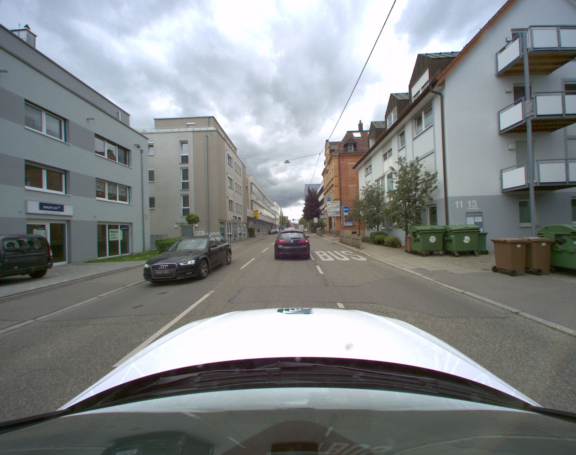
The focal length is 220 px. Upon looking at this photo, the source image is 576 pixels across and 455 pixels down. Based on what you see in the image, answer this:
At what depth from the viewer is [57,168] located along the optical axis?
11111 millimetres

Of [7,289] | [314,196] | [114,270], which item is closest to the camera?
[7,289]

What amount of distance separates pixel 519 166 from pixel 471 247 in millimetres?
5164

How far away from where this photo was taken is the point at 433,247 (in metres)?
10.1

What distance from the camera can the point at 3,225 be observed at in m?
8.95

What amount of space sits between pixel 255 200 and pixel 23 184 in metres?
43.0

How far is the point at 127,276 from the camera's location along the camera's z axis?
8031 mm

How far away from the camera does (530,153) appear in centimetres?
1070

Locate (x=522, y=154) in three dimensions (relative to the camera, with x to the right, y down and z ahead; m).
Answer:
(11.44, -3.50, 10.72)

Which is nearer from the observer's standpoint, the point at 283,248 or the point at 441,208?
the point at 283,248

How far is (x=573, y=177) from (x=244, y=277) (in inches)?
556

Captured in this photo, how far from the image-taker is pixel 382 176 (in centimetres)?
1731

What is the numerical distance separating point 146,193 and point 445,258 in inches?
820

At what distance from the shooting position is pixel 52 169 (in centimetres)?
1099

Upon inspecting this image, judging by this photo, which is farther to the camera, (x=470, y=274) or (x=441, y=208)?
(x=441, y=208)

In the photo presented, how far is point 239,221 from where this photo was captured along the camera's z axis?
99.9 feet

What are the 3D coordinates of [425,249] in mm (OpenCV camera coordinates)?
(6253, 1086, 10086)

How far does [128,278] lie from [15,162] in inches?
309

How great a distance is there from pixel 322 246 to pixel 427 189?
8.14m

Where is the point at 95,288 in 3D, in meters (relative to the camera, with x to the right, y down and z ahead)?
(-6.00, 1.88, 6.56)

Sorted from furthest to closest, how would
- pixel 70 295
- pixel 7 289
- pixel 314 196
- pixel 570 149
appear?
1. pixel 314 196
2. pixel 570 149
3. pixel 7 289
4. pixel 70 295

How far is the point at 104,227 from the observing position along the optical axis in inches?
552

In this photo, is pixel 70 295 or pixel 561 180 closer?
pixel 70 295
